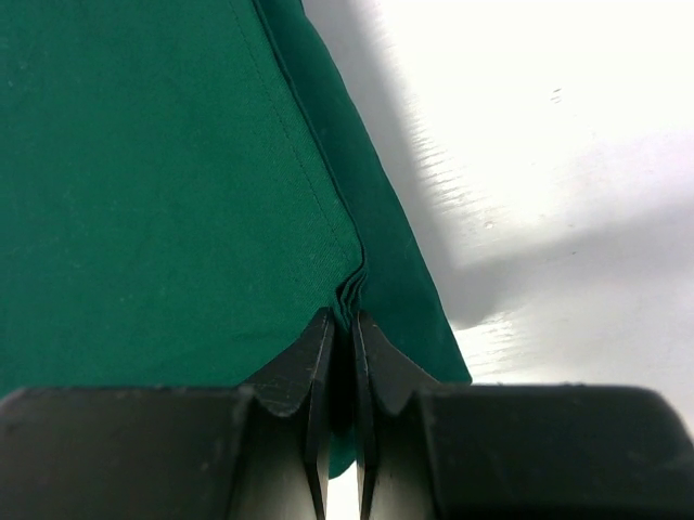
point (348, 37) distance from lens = 202 millimetres.
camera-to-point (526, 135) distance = 181 millimetres.
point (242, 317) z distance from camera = 182 millimetres.
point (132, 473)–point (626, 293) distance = 200 millimetres.
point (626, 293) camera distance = 178 millimetres.
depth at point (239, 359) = 187 millimetres.
